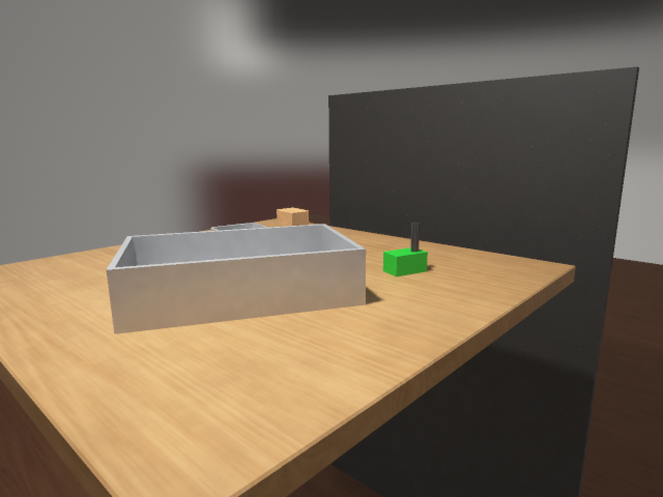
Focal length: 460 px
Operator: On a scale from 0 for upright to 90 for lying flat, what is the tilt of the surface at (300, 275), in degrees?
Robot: 0
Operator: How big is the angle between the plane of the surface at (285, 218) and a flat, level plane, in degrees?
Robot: 90
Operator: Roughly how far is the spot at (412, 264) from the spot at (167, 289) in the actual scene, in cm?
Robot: 38.4
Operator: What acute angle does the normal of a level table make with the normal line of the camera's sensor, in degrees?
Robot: 77
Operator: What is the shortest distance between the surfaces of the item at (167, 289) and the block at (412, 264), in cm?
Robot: 8.4
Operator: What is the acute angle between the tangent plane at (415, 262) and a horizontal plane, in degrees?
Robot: 90
